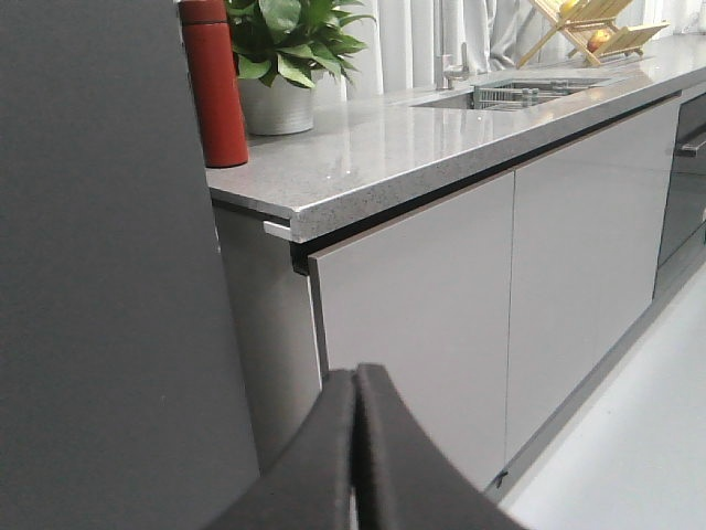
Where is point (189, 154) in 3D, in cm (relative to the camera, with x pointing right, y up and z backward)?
(-16.2, 9.9, -55.1)

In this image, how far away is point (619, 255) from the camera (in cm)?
162.1

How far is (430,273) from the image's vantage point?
88.2 cm

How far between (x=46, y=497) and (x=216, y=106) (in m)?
0.567

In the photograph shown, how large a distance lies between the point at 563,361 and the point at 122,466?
121.3 centimetres

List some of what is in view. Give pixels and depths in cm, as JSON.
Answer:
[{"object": "door", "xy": [100, 277], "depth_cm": 51.1}]

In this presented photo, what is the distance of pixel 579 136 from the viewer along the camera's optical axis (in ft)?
4.119

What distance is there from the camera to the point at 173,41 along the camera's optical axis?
511 millimetres

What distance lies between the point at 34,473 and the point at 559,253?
1117 mm

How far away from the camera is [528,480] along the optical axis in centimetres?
143.4

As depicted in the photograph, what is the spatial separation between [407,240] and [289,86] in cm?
47.4

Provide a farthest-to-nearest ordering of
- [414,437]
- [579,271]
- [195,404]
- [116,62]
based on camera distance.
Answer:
[579,271]
[195,404]
[116,62]
[414,437]

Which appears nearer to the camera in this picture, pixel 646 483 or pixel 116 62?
pixel 116 62

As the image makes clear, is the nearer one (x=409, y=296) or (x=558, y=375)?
(x=409, y=296)

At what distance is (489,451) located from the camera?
4.058 ft

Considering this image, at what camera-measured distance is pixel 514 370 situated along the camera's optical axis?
123.5cm

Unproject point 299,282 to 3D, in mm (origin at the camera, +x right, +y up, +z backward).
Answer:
(-65, -39, -706)

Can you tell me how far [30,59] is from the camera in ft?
1.419
